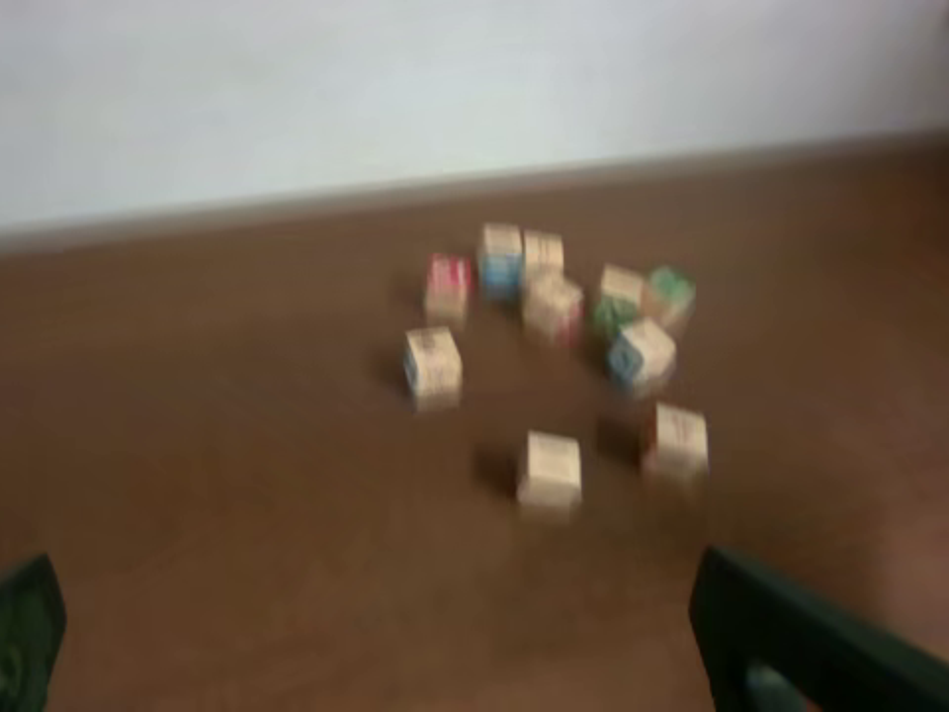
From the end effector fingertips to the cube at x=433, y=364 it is 32.7 cm.
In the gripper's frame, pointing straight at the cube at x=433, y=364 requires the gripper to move down.
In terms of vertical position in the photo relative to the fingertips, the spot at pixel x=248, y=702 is further down.
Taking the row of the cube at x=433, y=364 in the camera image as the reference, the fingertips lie below it.
